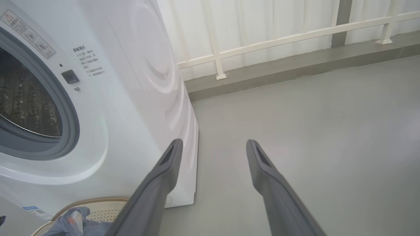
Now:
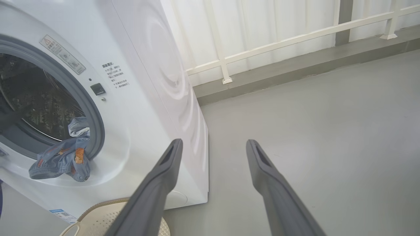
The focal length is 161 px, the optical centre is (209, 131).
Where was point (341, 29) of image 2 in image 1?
[338, 30]
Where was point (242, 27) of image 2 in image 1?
[239, 21]
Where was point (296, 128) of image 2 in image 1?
[289, 129]
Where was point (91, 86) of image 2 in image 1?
[62, 73]
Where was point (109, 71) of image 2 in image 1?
[81, 57]
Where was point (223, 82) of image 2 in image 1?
[217, 77]
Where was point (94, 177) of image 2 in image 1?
[70, 175]
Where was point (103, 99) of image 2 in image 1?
[77, 89]
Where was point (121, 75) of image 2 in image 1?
[95, 61]
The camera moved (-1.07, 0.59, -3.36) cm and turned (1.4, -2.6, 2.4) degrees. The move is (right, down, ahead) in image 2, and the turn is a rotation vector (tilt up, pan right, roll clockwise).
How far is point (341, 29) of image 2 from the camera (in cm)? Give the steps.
Same point in image 1: (338, 30)
Lens distortion: too large to triangulate
Depth ~ 102.4 cm
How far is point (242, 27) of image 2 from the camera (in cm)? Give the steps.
Same point in image 1: (239, 21)
Lens distortion: small
With the camera's turn undone = (239, 21) rotated by (-1.4, 2.6, -2.4) degrees = (242, 24)
Shift in y = 24 - 27 = -3 px, too small to triangulate
Depth ~ 107.1 cm
